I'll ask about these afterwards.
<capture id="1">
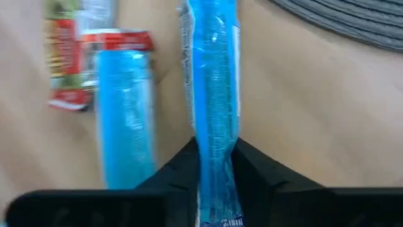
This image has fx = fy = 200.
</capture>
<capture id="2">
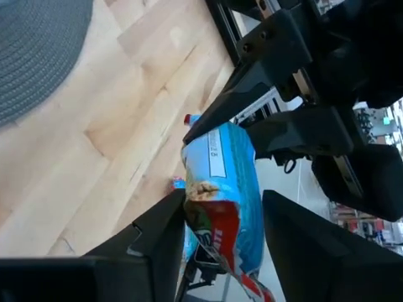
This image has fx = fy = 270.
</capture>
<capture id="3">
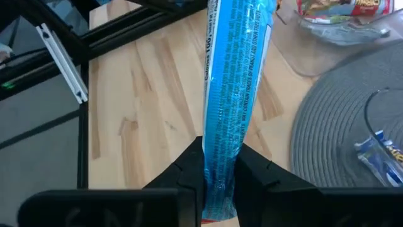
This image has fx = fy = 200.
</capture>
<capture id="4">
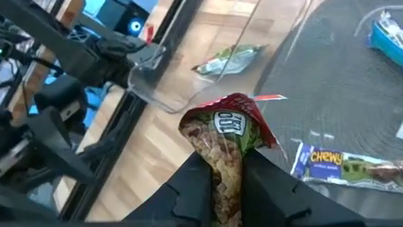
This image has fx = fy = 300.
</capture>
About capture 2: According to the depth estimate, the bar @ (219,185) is 10.1 centimetres from the camera.
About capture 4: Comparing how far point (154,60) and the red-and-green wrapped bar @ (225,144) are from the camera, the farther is point (154,60).
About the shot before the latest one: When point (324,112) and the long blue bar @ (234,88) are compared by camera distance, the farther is point (324,112).
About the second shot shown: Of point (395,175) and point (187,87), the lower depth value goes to point (395,175).
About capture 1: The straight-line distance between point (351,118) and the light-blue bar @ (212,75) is 7.3 centimetres.
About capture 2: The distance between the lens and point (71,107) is 26.1 centimetres.
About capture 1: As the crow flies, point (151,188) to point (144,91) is 6.2 centimetres.
